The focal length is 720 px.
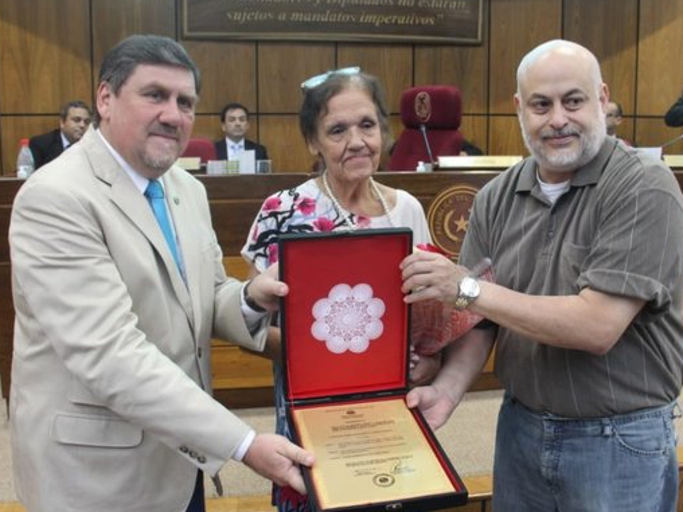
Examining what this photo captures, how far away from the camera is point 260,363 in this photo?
2.91 metres

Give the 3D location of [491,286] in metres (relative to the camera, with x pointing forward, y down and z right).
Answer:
(1.25, 0.05, 0.26)

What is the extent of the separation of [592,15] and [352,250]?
6.07m

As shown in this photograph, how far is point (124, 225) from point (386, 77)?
5290mm

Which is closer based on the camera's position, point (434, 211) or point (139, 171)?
point (139, 171)

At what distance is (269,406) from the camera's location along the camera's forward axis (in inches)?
118

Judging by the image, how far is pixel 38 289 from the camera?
1158mm

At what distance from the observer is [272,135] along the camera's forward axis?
615 centimetres

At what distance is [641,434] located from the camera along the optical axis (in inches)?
50.8

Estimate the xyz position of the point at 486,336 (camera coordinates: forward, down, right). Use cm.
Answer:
(152, 17, 31)

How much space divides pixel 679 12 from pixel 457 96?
3681 mm

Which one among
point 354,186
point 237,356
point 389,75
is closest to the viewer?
point 354,186

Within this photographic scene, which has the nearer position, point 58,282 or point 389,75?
point 58,282

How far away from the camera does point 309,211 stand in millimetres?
1569

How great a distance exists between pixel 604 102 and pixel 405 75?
201 inches

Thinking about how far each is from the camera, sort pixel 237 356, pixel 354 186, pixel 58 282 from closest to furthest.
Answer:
pixel 58 282 < pixel 354 186 < pixel 237 356

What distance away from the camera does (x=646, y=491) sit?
1300mm

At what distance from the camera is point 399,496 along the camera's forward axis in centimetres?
114

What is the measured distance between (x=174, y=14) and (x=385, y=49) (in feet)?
5.82

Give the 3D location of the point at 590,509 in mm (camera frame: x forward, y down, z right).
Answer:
(1296, 459, 450)

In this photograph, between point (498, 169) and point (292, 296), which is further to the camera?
point (498, 169)

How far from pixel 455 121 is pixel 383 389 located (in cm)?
302

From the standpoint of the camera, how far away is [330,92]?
156cm
